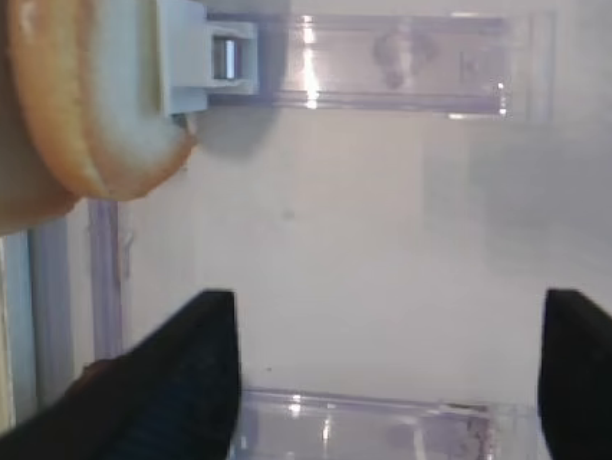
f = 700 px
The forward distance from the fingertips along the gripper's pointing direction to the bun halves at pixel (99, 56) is 8.0 centimetres.
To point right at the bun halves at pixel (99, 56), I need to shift 7.5 centimetres to the left and 3.3 centimetres up.
